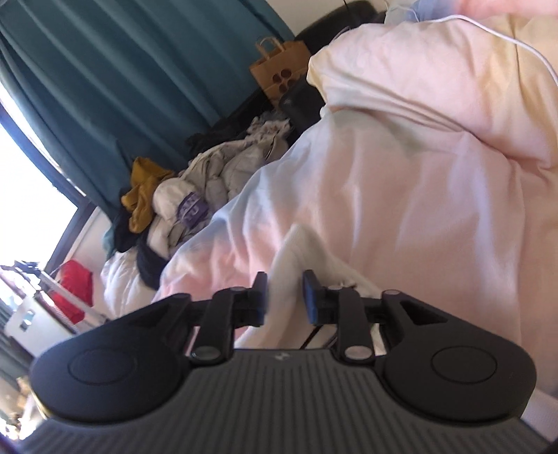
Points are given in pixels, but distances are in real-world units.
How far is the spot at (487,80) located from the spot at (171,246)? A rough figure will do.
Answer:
84 cm
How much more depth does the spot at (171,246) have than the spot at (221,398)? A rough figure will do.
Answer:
73 cm
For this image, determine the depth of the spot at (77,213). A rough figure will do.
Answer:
109 cm
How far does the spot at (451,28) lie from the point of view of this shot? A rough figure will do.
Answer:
16 cm
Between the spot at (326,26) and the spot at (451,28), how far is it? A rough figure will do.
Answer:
101 cm
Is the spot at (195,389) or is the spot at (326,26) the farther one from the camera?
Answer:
the spot at (326,26)
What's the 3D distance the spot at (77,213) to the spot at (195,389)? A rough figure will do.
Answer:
153 cm
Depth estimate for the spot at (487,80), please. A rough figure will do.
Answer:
14 cm
